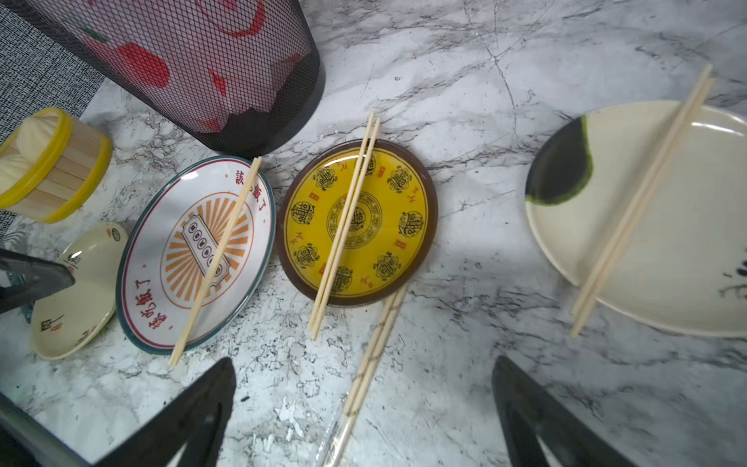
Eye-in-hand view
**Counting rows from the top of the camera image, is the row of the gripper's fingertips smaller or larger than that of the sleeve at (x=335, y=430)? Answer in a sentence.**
The row number is smaller for the gripper's fingertips.

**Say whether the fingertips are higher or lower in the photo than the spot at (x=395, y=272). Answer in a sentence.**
The fingertips are lower in the photo.

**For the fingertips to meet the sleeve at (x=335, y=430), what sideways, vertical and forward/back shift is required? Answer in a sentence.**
The gripper-frame move from the fingertips to the sleeve at (x=335, y=430) is 2.2 cm left, 12.5 cm down and 4.8 cm forward.

